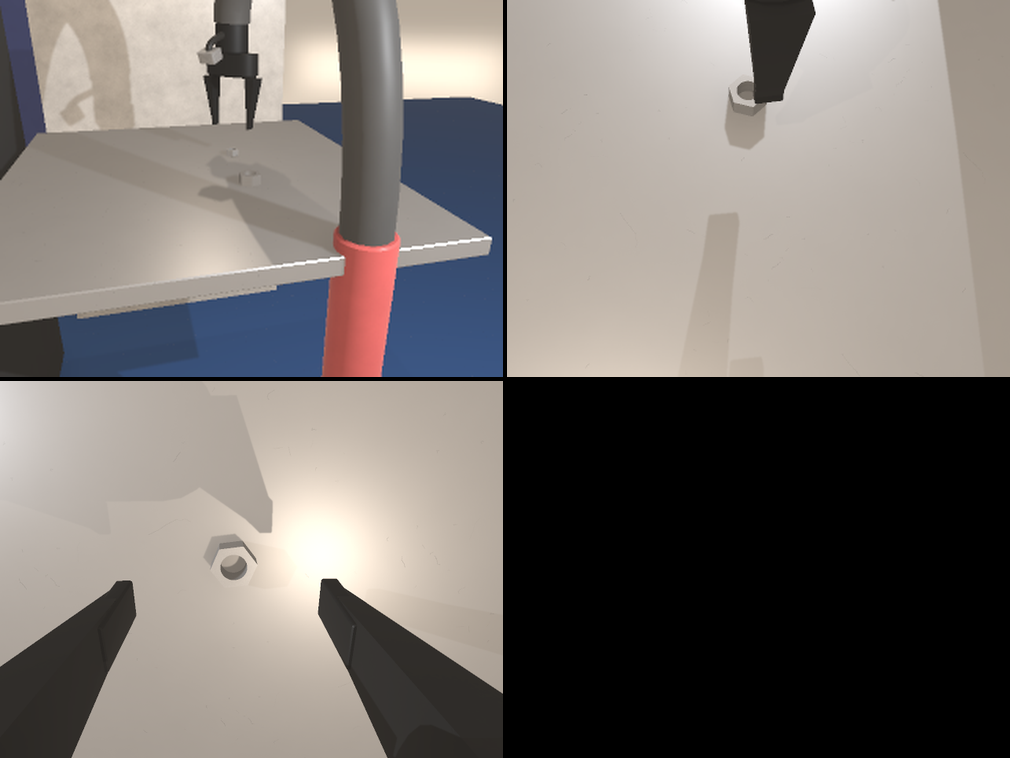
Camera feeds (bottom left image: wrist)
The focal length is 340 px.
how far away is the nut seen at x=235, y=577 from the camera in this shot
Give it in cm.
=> Roughly 21.9 cm.
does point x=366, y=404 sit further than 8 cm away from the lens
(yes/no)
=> Yes.
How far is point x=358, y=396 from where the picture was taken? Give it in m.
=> Maybe 0.196 m.
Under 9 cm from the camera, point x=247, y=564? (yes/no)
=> No.
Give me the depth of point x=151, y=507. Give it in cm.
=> The depth is 20.8 cm.
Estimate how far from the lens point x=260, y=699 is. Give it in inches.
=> It's 10.4 in away.
